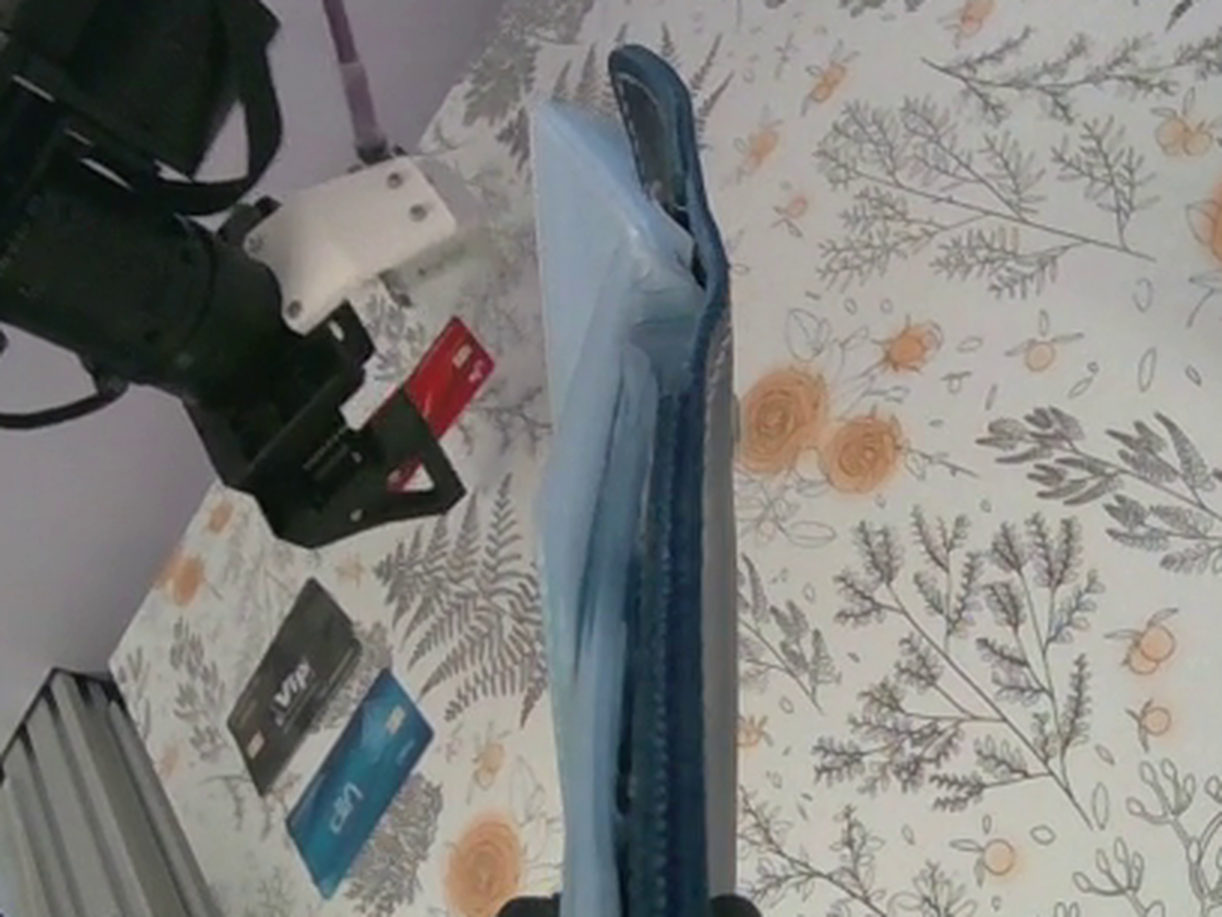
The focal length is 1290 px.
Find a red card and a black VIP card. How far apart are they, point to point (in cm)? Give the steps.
Red card: pixel (450, 376), depth ≈ 60.3 cm
Black VIP card: pixel (309, 657), depth ≈ 60.0 cm
Offset across the image ≈ 14.7 cm
Depth offset = 60.3 − 60.0 = 0.3 cm
Total distance = √(offset across the image² + depth offset²) = √(14.7² + 0.3²) = 14.7 cm
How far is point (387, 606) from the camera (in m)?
0.573
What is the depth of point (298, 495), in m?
0.462
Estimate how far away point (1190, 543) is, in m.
0.337
